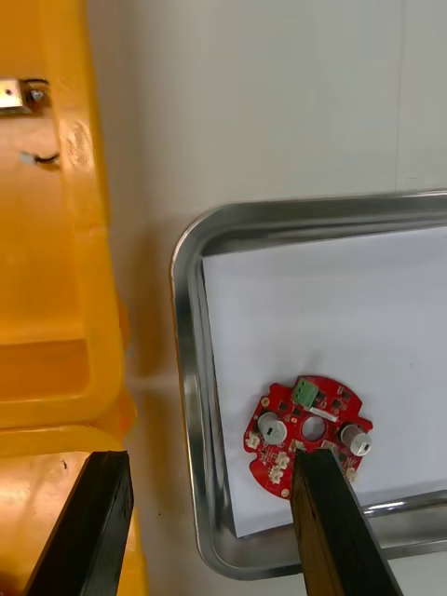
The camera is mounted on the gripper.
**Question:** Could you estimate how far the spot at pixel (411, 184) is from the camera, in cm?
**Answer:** 23.6 centimetres

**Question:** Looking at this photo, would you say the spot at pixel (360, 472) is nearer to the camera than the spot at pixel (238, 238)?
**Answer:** no

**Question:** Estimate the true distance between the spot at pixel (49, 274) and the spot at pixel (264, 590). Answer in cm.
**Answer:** 30.4 centimetres

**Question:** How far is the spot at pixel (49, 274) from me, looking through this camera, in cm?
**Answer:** 22.7 centimetres

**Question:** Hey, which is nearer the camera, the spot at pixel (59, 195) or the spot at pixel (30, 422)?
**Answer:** the spot at pixel (30, 422)

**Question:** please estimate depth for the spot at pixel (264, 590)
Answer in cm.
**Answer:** 29.8 centimetres

